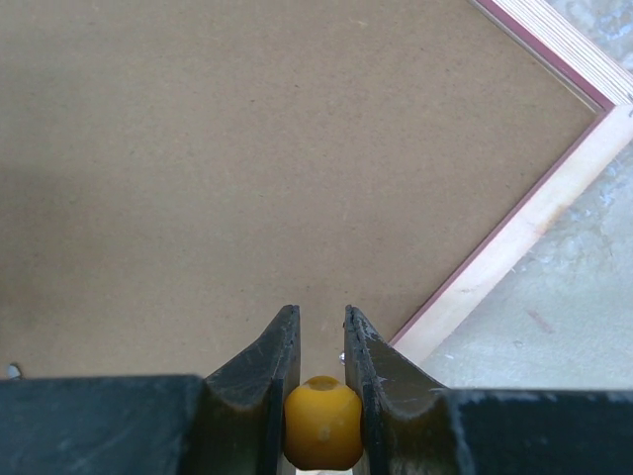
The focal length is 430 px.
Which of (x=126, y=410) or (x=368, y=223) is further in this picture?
(x=368, y=223)

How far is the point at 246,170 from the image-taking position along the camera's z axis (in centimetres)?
21.0

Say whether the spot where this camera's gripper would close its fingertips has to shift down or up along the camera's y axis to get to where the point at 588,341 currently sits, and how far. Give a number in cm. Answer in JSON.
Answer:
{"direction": "down", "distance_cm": 2.3}

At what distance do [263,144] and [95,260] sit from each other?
0.102 m

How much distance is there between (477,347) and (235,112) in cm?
16.5

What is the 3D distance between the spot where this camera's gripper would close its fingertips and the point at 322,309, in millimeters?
58

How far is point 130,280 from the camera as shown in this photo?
21.4 cm

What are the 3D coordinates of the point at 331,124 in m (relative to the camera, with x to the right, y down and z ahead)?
(0.007, -0.054, 0.206)

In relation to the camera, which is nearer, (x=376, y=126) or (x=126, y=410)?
(x=126, y=410)

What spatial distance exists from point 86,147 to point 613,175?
0.852 feet

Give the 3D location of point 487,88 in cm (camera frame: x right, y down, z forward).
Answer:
(8.0, -7.0, 19.9)

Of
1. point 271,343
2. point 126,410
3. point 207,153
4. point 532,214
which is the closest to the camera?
point 126,410

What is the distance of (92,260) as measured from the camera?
216mm

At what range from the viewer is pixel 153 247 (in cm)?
21.3

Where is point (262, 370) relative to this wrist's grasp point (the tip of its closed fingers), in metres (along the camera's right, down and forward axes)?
(-0.014, -0.001, -0.060)

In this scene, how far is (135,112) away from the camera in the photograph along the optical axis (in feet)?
0.706

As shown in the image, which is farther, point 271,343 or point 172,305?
point 172,305

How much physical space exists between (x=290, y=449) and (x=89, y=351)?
174 millimetres

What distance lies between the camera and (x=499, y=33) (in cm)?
19.9

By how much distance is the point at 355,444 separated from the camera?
82 mm

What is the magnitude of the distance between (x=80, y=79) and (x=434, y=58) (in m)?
0.175

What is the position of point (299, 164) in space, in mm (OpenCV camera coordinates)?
(-8, -35, 207)

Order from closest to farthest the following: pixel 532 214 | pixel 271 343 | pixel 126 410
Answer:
pixel 126 410, pixel 271 343, pixel 532 214

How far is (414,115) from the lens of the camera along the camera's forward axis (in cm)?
20.3

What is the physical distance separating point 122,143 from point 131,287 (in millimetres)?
71

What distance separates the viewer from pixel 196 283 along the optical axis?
0.211 metres

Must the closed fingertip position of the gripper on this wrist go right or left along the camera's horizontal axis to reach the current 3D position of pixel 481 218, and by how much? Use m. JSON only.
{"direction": "right", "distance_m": 0.074}
